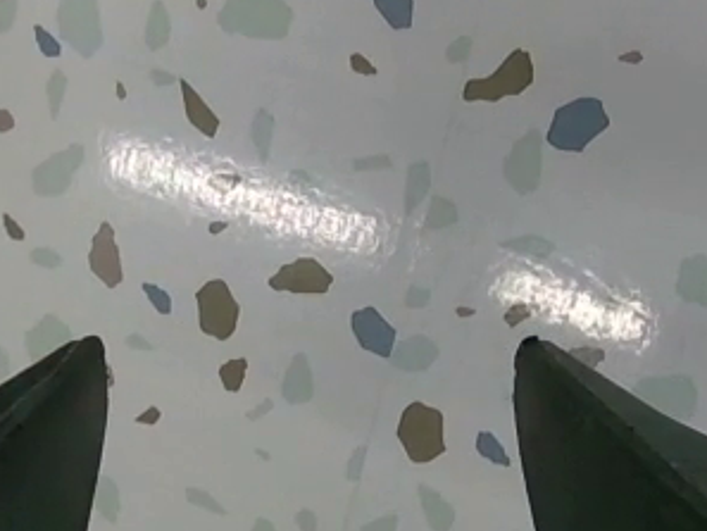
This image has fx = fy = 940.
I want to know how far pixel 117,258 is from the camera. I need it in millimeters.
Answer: 291 mm or so.
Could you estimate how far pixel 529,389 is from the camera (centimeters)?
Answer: The camera is 13.8 cm from pixel 529,389.
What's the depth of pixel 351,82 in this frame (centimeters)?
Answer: 25.1 cm from the camera.
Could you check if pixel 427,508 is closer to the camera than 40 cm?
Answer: yep
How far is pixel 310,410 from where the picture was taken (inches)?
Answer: It's roughly 11.2 in from the lens.
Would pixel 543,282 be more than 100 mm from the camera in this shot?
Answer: yep
